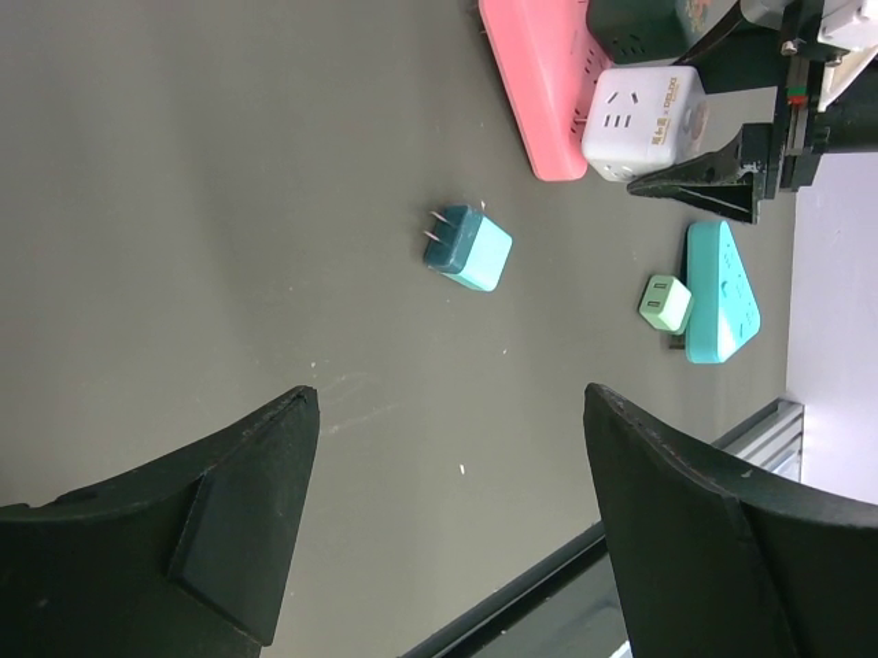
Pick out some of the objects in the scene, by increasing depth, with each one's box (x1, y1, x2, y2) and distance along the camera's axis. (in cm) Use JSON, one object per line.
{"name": "blue plug adapter", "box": [424, 206, 513, 292], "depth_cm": 32.6}
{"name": "pink power strip", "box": [480, 0, 612, 182], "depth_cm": 32.9}
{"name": "light green charger", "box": [639, 276, 694, 336], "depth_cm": 47.1}
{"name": "turquoise triangular power strip", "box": [686, 221, 761, 363], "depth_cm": 49.8}

